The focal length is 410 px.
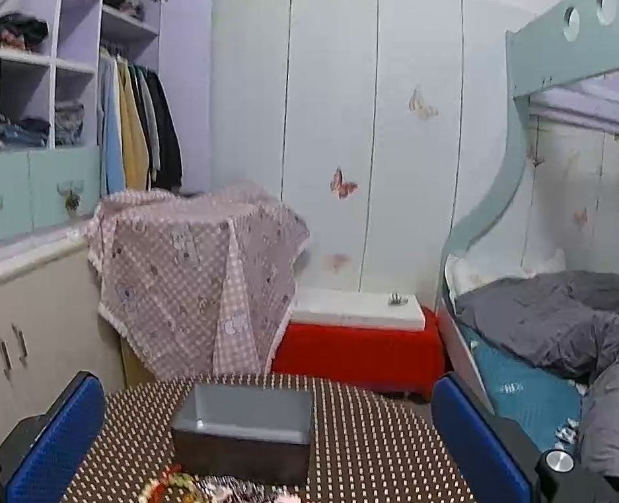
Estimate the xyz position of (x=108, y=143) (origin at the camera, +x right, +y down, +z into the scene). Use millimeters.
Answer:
(-703, -389, 1291)

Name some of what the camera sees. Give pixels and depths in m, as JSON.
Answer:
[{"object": "grey open box", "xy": [243, 429], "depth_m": 0.376}, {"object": "red-and-white box", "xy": [361, 338], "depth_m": 1.595}, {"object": "cloth-covered stand", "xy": [201, 273], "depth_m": 1.179}]

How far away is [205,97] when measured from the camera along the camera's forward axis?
1702 mm

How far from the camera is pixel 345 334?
1.597 meters

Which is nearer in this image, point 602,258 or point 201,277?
point 201,277

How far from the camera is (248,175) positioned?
6.048ft

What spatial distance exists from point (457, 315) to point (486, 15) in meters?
1.373

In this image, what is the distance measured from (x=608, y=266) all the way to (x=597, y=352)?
3.648 ft

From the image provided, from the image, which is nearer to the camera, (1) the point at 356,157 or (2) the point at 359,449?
(2) the point at 359,449

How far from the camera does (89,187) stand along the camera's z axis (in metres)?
1.239

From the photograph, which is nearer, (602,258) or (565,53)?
(565,53)

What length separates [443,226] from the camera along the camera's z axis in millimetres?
1818

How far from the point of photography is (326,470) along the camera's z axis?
41.0 cm

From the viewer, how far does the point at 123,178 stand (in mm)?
1332

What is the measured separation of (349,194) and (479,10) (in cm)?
110.8

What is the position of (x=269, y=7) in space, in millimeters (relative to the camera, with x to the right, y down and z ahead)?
(-155, -1128, 1647)

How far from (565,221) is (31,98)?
2.284m

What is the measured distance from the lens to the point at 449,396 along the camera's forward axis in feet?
0.348
